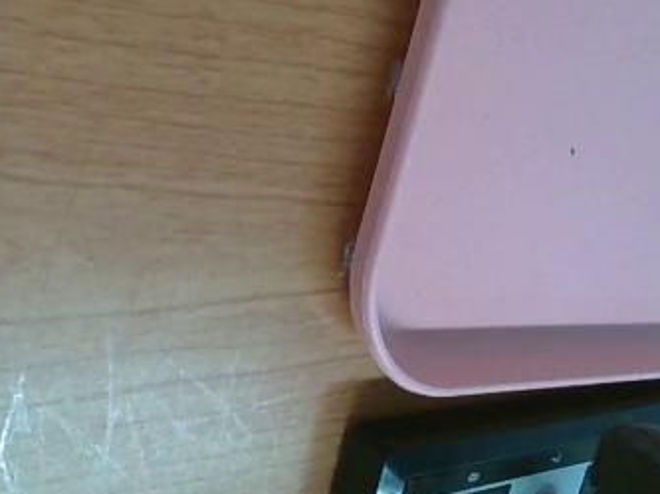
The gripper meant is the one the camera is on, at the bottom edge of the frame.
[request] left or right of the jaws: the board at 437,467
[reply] right
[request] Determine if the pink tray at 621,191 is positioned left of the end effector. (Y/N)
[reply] N
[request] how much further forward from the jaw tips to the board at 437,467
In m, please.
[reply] 0.070 m
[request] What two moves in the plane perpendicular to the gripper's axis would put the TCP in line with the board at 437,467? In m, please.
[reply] 0.049 m right; 0.066 m down
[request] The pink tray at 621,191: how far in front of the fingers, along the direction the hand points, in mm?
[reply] 119 mm
